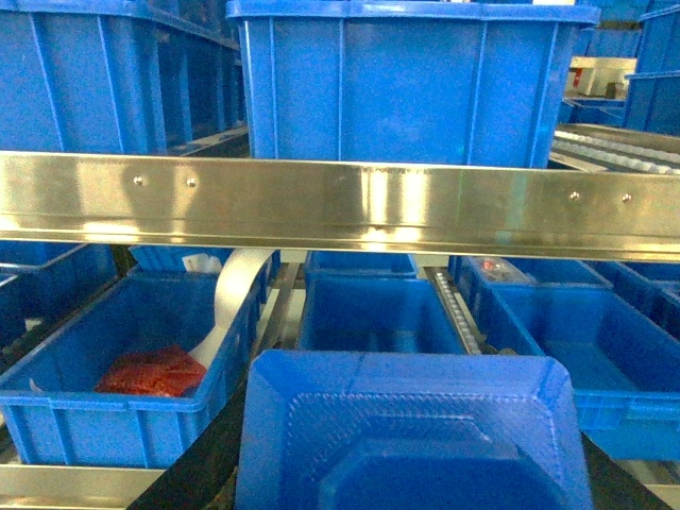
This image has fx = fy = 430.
Find the distance between point x=146, y=379 and the camera.
A) 1899mm
B) 918mm
C) 3929mm
D) 444mm
B
Okay, point x=507, y=148 versus point x=613, y=298: which one's closer to the camera?
A) point x=613, y=298
B) point x=507, y=148
B
Tell me which of point x=642, y=150 and point x=40, y=363 is more distant from the lens.
A) point x=40, y=363
B) point x=642, y=150
B
Which of these two is further from the camera: point x=510, y=60, point x=104, y=466?
A) point x=510, y=60
B) point x=104, y=466
B
How far off is point x=40, y=363 from point x=642, y=150?
A) 172mm
B) 652mm
C) 1269mm
D) 335mm
C
